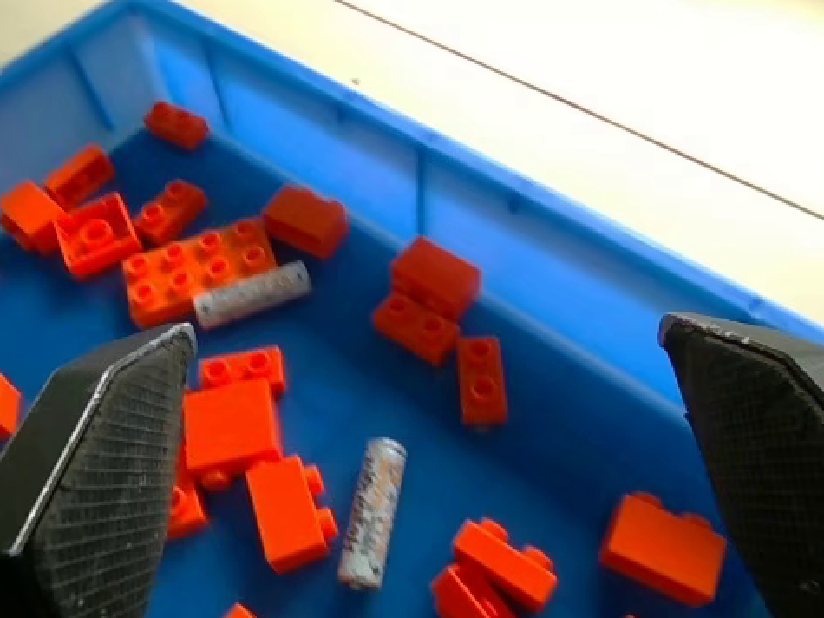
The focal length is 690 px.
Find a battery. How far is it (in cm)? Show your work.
Position in the image: (366, 540)
Edge pixels: (357, 589), (387, 438)
Size in pixels = √((387 - 357)² + (589 - 438)²) = 154 px
Actual size ≈ 4.6 cm
Distance = focal length · actual size / size in pixels = 690 · 4.6 / 154 = 20.6 cm
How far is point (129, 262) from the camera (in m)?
0.272
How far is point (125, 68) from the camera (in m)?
0.315
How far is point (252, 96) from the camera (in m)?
0.283
